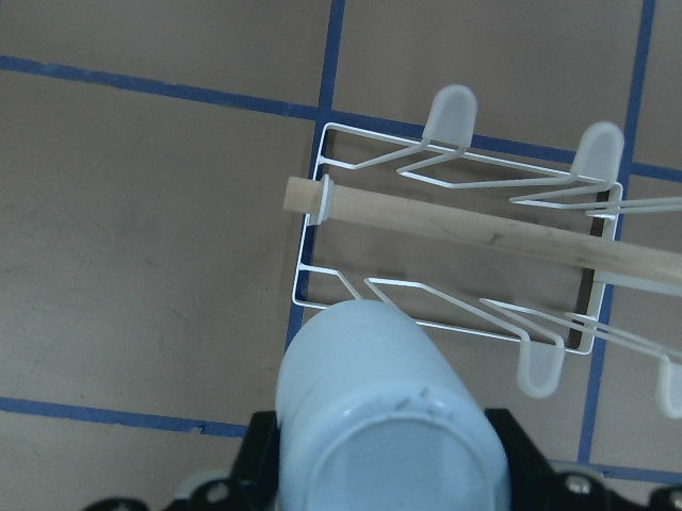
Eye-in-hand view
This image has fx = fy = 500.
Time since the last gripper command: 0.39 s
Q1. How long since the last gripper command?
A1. 0.39 s

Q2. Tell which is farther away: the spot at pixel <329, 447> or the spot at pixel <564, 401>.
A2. the spot at pixel <564, 401>

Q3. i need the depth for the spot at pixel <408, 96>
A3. 36.7 cm

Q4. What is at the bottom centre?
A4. A light blue cup

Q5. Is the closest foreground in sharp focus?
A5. No, it's blurry

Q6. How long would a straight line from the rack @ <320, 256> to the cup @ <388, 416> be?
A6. 25.0 cm

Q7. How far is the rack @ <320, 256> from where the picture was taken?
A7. 36.5 cm

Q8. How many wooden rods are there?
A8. One

